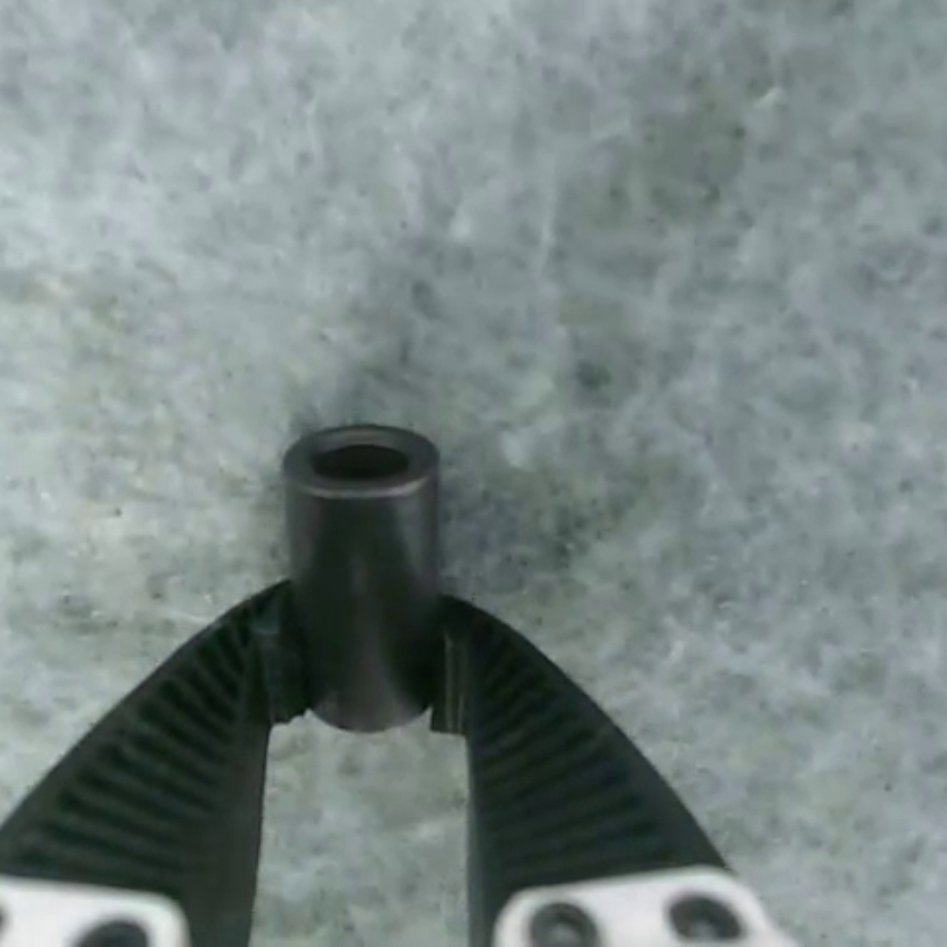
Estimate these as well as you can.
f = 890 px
For the short dark metal tube sleeve, the width is 18 millimeters.
The maximum extent of the short dark metal tube sleeve is roughly 39 millimeters.
